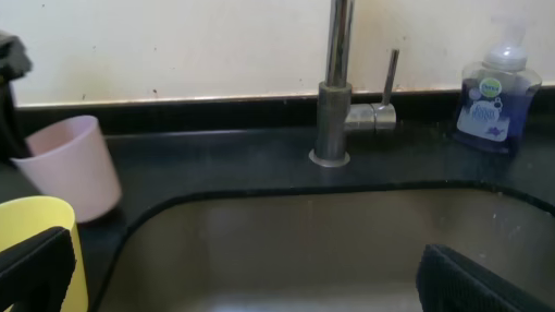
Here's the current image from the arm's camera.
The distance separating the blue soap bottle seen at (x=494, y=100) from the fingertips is 0.415 metres.
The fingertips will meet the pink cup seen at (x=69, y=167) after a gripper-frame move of 0.150 metres left, 0.093 metres down and 0.168 metres forward.
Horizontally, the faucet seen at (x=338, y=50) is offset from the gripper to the right.
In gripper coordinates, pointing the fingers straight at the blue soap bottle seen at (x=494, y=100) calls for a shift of 0.275 metres right and 0.086 metres down.
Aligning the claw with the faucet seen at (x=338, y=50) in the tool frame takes 0.089 metres right and 0.027 metres down.
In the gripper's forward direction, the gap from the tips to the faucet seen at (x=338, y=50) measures 0.284 metres.
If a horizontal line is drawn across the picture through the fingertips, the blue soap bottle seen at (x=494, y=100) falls above it.
